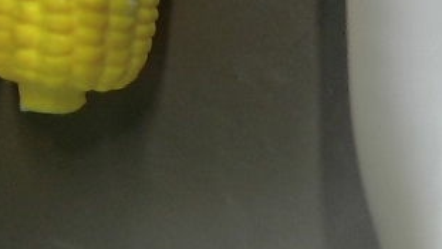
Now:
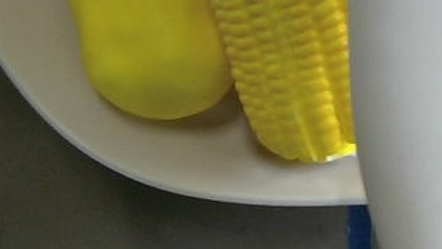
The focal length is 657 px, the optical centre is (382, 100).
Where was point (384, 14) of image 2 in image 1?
moved
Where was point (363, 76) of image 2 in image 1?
moved
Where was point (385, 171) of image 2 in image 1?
moved
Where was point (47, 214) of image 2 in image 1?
out of view
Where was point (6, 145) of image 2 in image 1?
out of view
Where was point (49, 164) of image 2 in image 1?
out of view
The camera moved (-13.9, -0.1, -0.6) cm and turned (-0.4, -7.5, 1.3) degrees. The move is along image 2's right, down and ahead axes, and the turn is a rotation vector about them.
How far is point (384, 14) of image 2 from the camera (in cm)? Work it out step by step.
Same point in image 1: it moved, so can't triangulate
Depth ~ 9.9 cm
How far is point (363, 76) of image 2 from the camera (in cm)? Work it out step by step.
Same point in image 1: it moved, so can't triangulate
Depth ~ 10.3 cm
